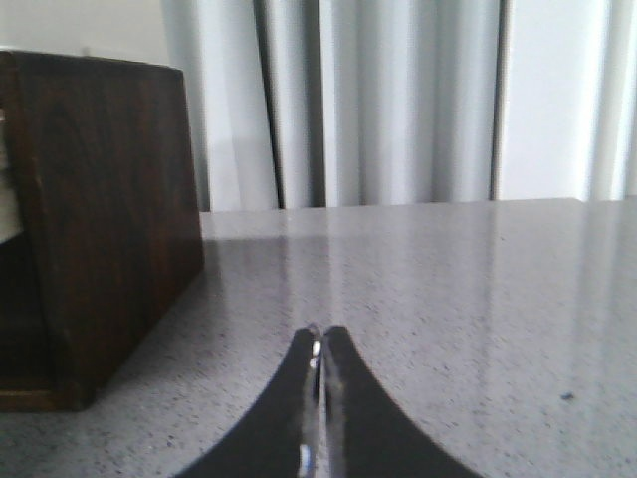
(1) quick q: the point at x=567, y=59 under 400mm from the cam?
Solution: Nope
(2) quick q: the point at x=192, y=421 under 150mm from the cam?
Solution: Nope
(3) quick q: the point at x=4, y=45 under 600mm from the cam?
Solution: Yep
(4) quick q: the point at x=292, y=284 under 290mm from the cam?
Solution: Nope
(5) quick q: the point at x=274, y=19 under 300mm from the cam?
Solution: Nope
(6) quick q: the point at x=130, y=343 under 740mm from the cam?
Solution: Yep
